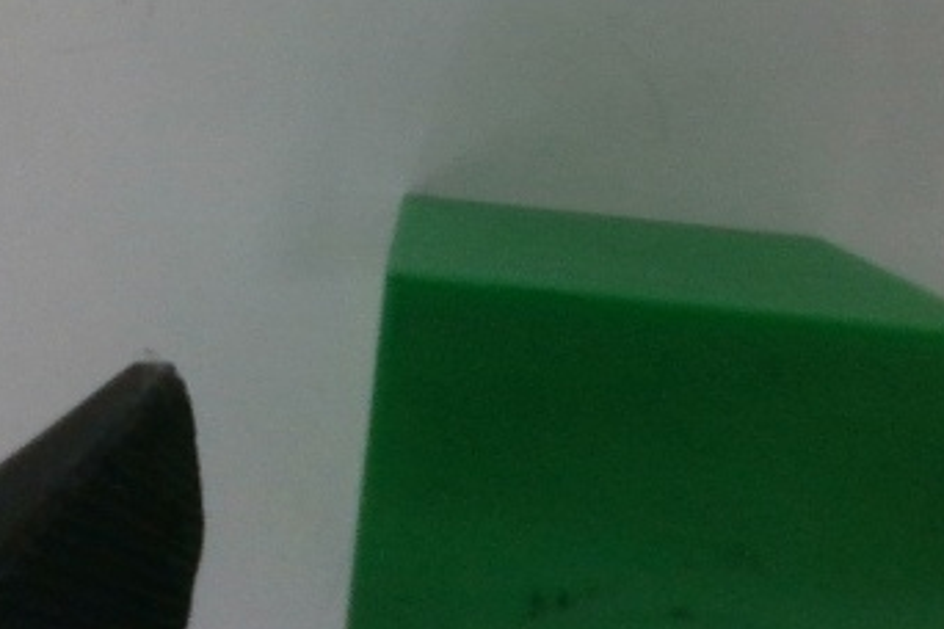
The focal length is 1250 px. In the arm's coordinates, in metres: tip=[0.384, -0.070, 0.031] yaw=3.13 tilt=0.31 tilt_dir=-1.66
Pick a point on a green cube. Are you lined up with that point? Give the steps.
Green cube: pixel (677, 426)
Where the gripper would land: (581, 465)
Error right in the picture ≈ 0.007 m
Error up in the picture ≈ 0.009 m
Picture right, in the arm's axes = (cos(yaw), sin(yaw)) = (cos(3.13), sin(3.13)) = (-1.000, 0.012)
Picture up, in the arm's axes = (-sin(yaw), cos(yaw)) = (-0.012, -1.000)
Move = error right · picture right + error up · picture up = 0.007 · (-1.000, 0.012) + 0.009 · (-0.012, -1.000) = (-0.007, -0.009) m
Goal = tip + move = (0.384, -0.070) + (-0.007, -0.009) = (0.377, -0.079) m
Length of the move = √((-0.007)² + (-0.009)²) = 0.011 m
Lined up (within 0.02 m)? 0.011 < 0.02, so yes
